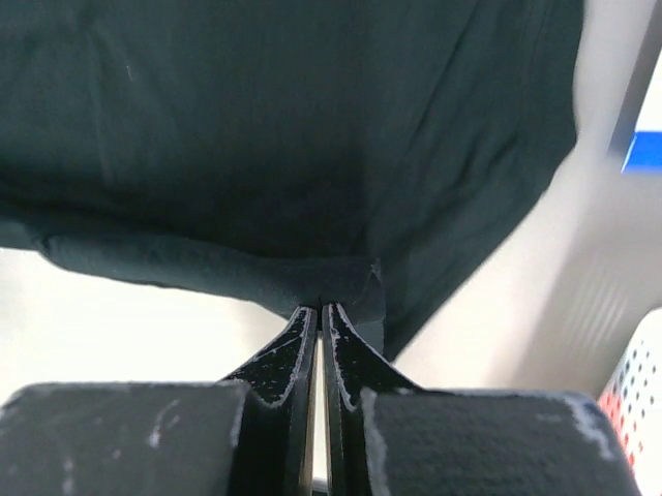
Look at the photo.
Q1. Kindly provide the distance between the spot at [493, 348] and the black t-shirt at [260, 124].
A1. 226 mm

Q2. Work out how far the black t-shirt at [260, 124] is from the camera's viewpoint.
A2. 248 mm

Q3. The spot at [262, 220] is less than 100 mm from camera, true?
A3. no

